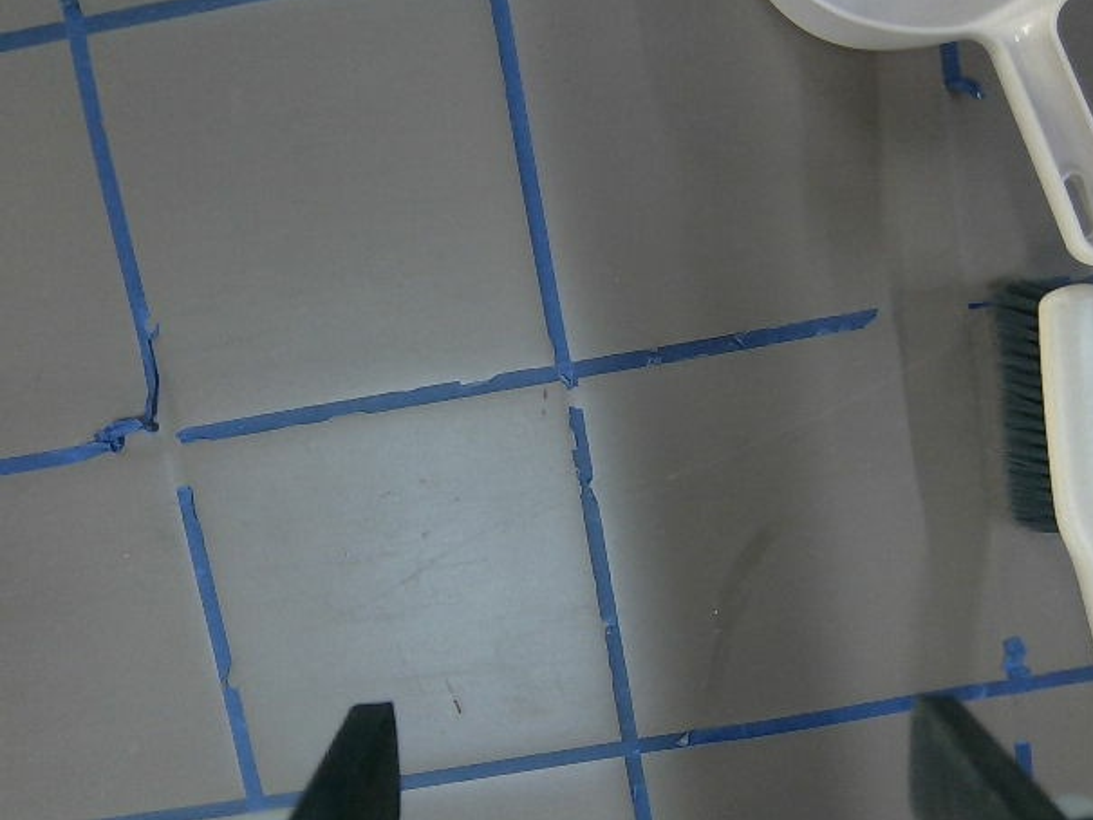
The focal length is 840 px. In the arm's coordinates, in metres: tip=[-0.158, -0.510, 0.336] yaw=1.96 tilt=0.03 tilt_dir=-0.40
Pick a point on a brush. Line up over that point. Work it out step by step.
Brush: pixel (1084, 528)
Spot straight below the gripper: (614, 445)
Gap right in the picture ≈ 0.258 m
Gap up in the picture ≈ -0.041 m
Picture right, in the arm's axes = (cos(yaw), sin(yaw)) = (cos(1.96), sin(1.96)) = (-0.379, 0.925)
Picture up, in the arm's axes = (-sin(yaw), cos(yaw)) = (-0.925, -0.379)
Move = gap right × picture right + gap up × picture up = 0.258 × (-0.379, 0.925) + (-0.041) × (-0.925, -0.379) = (-0.060, 0.254) m
New position = tip + move = (-0.158, -0.510) + (-0.060, 0.254) = (-0.218, -0.256) m
Length of the move = √((-0.060)² + 0.254²) = 0.261 m
Lined up before moving (within 0.02 m)? 0.261 ≥ 0.02, so no
